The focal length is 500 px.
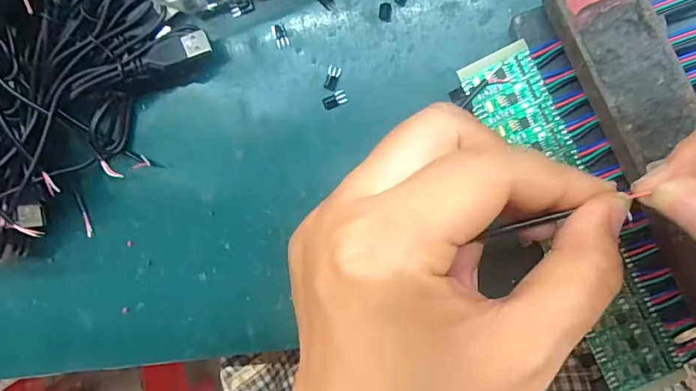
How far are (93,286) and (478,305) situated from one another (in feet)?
0.803

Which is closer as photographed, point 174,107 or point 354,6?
point 354,6

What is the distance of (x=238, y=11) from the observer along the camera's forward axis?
260mm

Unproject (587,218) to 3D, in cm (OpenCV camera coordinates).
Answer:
(6.8, 0.7, 13.6)

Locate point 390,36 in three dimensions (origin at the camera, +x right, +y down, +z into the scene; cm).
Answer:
(2.2, -7.9, 24.5)

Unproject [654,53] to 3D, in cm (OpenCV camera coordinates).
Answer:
(12.0, -5.6, 18.5)

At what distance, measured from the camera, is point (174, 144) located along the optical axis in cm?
27.7

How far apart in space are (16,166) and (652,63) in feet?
0.984

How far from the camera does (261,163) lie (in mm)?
264

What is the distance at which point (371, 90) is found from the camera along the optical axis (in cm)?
24.9

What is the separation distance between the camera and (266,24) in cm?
25.8

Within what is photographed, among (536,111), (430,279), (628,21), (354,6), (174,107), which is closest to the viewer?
(430,279)

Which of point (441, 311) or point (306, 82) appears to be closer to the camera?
point (441, 311)

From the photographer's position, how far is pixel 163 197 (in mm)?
281

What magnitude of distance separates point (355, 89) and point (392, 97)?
0.019m

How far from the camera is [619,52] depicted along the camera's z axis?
188mm

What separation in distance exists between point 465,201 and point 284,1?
176 mm

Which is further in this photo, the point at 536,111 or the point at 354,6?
the point at 354,6

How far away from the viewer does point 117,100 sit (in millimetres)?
272

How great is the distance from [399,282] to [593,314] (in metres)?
0.056

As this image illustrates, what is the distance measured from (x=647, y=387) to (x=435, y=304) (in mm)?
154

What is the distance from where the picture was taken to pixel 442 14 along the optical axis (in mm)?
238

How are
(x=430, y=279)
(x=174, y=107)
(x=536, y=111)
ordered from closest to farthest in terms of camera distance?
1. (x=430, y=279)
2. (x=536, y=111)
3. (x=174, y=107)
